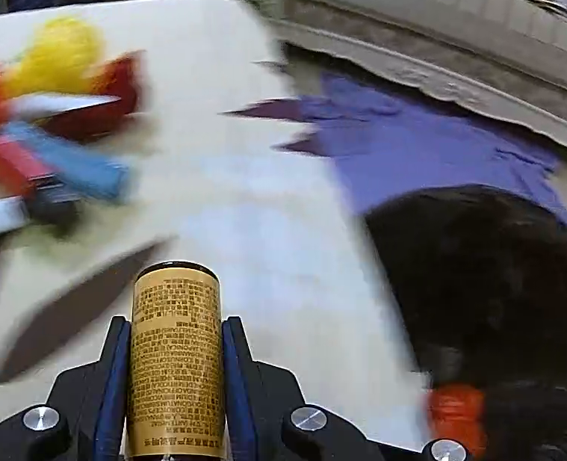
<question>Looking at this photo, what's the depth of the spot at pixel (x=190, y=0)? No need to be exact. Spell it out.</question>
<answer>forty-four centimetres</answer>
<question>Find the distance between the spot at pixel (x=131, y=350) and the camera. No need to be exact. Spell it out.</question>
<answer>ten centimetres</answer>
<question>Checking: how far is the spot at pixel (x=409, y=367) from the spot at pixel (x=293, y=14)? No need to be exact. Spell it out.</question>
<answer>one hundred seventy-four centimetres</answer>
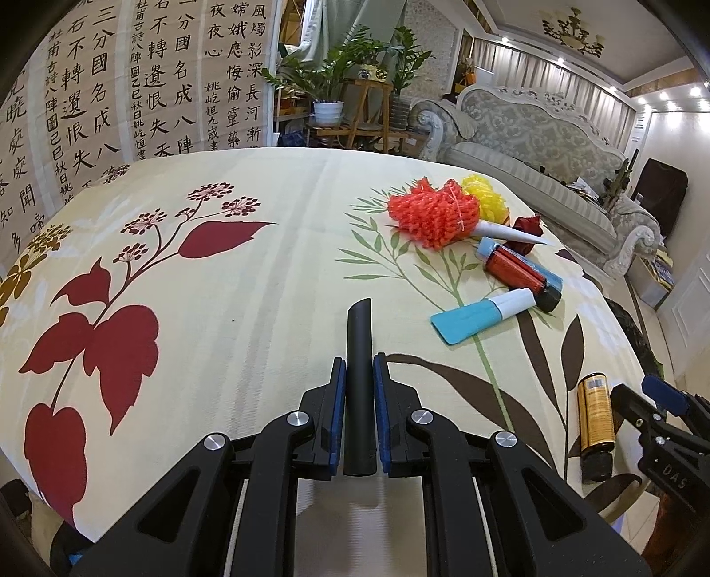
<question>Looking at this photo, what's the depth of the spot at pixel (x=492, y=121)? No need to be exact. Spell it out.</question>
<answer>one hundred sixty-six centimetres</answer>
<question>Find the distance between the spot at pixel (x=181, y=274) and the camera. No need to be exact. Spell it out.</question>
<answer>seventeen centimetres</answer>
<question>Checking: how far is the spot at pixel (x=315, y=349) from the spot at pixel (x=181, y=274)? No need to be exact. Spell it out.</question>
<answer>twelve centimetres</answer>
